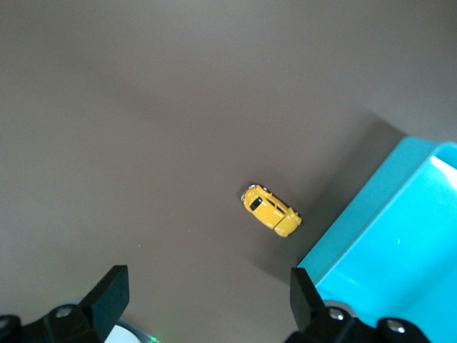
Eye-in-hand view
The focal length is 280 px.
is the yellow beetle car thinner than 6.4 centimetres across yes
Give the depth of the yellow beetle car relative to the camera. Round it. 45 centimetres
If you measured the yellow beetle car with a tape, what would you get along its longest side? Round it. 11 centimetres
